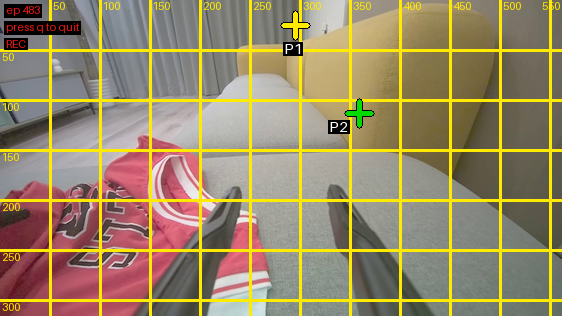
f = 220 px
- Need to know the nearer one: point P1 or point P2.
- Point P2
